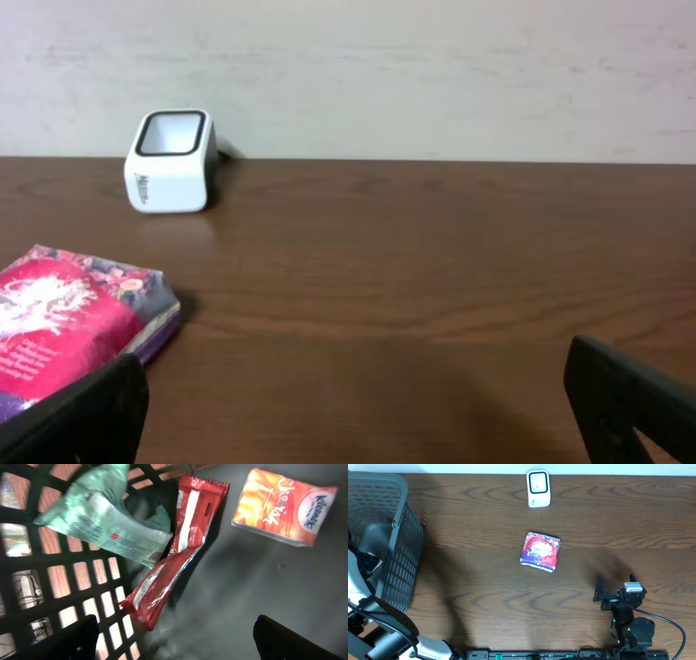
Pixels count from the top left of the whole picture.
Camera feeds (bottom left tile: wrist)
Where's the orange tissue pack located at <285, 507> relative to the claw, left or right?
Right.
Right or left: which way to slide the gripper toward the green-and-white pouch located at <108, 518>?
Left.
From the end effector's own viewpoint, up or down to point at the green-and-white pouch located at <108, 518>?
Up.
